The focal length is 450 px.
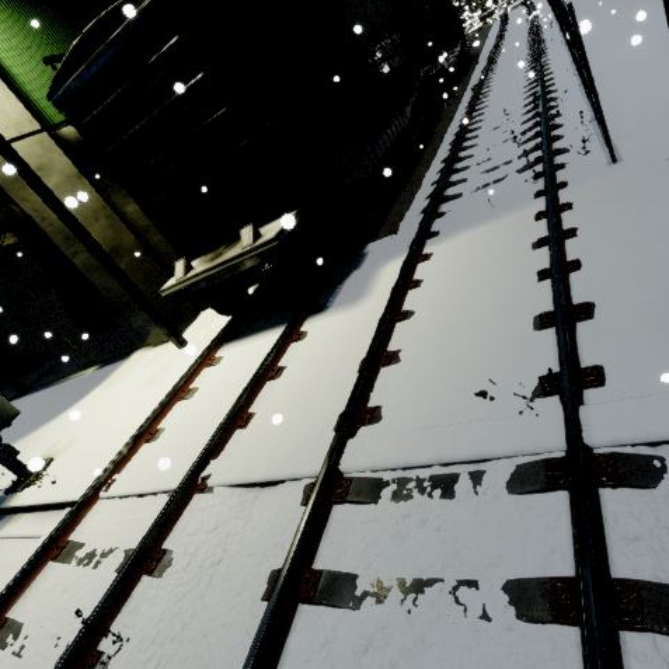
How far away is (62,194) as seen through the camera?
943 centimetres

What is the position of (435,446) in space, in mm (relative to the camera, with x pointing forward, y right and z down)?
(3691, 841, 919)

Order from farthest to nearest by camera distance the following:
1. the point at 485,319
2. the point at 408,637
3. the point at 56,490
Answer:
the point at 56,490 → the point at 485,319 → the point at 408,637

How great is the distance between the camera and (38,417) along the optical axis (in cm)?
1204

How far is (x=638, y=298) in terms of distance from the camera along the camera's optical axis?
12.2ft

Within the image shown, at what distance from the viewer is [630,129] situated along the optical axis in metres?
6.71

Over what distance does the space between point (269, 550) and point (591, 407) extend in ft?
9.32

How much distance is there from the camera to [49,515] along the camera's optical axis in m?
7.46

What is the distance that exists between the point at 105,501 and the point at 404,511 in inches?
185

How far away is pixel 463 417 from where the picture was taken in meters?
3.82

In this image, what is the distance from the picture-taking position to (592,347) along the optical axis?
11.7ft

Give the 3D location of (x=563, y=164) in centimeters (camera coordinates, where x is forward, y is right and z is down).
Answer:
(659, 356, -263)

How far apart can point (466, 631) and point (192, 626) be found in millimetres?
2428

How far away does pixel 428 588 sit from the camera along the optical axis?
117 inches

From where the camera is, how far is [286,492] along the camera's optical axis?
4481 millimetres

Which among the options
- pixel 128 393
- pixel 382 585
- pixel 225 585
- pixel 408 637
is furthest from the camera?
pixel 128 393

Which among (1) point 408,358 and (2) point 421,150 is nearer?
(1) point 408,358

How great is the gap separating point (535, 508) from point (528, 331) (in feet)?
5.90

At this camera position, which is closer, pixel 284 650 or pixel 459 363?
pixel 284 650

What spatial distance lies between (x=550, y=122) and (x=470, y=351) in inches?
273

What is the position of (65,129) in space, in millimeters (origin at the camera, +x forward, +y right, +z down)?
(10009, -5817, -4469)

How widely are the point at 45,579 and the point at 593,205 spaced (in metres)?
8.00

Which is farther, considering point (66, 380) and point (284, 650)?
point (66, 380)
